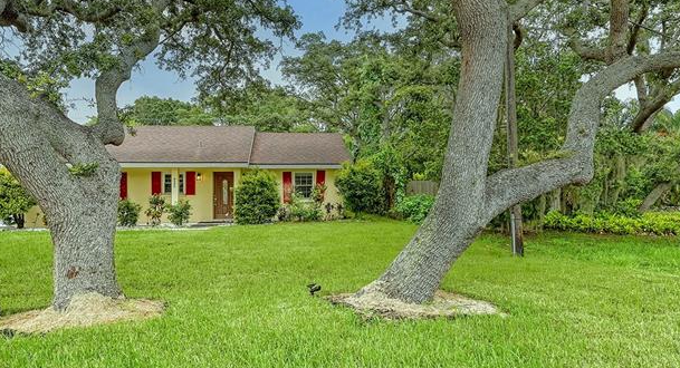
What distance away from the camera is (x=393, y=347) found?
10.8ft

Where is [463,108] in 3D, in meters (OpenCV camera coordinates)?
(1.34, -0.82, 4.64)

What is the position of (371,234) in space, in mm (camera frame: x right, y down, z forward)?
(784, 1299, 11009)

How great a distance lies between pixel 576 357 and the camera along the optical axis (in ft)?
10.4

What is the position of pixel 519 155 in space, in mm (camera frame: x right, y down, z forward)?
(3953, -637, 9493)

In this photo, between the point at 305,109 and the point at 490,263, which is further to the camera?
the point at 305,109

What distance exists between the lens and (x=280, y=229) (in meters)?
12.4

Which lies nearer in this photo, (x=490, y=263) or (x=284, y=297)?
(x=284, y=297)

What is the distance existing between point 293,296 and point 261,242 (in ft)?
16.3

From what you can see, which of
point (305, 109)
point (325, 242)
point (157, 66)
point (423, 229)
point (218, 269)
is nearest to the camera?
point (423, 229)

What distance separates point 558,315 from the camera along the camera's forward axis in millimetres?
4314

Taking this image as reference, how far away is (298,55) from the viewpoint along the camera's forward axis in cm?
2425

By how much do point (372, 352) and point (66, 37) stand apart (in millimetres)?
7401

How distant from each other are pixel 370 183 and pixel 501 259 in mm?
8046

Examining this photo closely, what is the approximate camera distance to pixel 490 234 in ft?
36.7

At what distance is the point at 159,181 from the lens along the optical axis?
15.3 meters

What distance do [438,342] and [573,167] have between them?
9.12 ft

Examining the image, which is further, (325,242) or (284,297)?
(325,242)

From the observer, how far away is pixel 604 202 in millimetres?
11696

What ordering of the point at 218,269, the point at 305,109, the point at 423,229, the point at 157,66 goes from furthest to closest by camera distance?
the point at 305,109 > the point at 157,66 > the point at 218,269 > the point at 423,229

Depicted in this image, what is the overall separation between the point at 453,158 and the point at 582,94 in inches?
81.9

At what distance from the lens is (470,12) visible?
4.57 m

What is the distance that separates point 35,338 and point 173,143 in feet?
43.5
